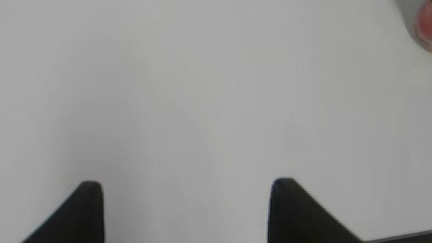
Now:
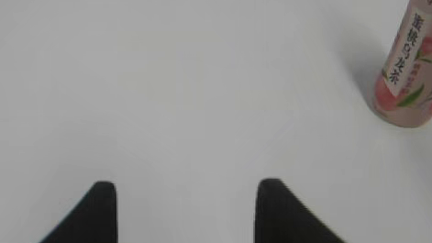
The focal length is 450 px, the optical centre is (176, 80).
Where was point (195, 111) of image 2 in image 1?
[222, 37]
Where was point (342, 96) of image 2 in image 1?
[382, 21]
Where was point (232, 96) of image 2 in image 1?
[262, 20]
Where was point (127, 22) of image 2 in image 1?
out of view
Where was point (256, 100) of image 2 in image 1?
[287, 25]
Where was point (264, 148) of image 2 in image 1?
[294, 79]
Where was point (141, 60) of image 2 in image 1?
out of view
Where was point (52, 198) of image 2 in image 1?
[78, 128]
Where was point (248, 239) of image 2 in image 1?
[274, 174]
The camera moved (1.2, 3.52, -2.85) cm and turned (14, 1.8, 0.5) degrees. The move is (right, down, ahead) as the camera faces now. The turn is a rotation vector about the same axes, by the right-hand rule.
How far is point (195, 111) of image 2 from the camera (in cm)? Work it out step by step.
Match in image 1: (222, 37)
Lens distortion: small
With the camera's turn undone = (222, 37) rotated by (-14, -1.8, -0.5) degrees = (208, 147)
Parallax in y = 147 - 111 = 36 px
Pixels from centre = 147 - 80 = 67 px
Depth = (focal length × move down - pixels from centre × move ahead) / parallax = (450 × 3.52 - 67 × (-2.85)) / 36 = (1584 - (-190.95)) / 36 = 1774.95 / 36 = 49.3 cm
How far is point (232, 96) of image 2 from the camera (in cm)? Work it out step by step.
Match in image 1: (262, 20)
Lens distortion: small
With the camera's turn undone = (262, 20) rotated by (-14, -1.8, -0.5) degrees = (247, 130)
Parallax in y = 130 - 96 = 34 px
Pixels from centre = 130 - 80 = 50 px
Depth = (focal length × move down - pixels from centre × move ahead) / parallax = (450 × 3.52 - 50 × (-2.85)) / 34 = (1584 - (-142.5)) / 34 = 1726.5 / 34 = 50.8 cm
